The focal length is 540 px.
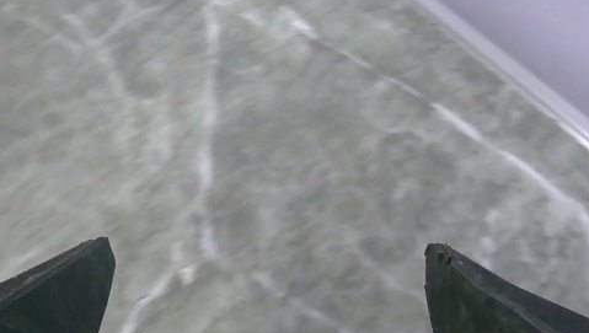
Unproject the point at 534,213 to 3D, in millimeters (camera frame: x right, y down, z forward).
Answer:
(115, 23, 258)

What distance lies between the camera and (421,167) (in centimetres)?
27.1

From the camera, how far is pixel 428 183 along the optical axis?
0.877ft

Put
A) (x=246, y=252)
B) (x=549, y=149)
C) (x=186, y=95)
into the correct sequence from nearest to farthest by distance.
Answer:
(x=246, y=252) → (x=549, y=149) → (x=186, y=95)

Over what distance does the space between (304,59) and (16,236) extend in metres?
0.179

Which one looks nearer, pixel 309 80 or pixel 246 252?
pixel 246 252

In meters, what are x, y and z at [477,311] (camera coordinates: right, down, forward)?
(0.037, 0.029, 0.107)

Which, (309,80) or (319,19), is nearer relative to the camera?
(309,80)

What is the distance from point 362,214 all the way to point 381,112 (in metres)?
0.061

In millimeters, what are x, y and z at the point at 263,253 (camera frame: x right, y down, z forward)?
(-15, 42, 252)

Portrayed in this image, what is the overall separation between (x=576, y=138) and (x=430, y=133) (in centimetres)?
7.4

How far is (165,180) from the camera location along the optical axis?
273 mm

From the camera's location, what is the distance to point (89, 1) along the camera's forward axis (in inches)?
13.20

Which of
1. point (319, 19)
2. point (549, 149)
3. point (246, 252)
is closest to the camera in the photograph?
point (246, 252)

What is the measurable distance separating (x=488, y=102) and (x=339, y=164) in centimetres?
8.9

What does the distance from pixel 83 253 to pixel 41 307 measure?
0.081ft

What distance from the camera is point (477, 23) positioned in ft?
1.138

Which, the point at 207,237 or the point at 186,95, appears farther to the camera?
the point at 186,95

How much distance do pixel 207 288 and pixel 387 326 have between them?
0.084 m

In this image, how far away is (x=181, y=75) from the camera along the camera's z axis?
0.305 m

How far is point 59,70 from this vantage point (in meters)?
0.310

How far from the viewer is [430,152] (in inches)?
10.84

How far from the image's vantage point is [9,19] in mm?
331
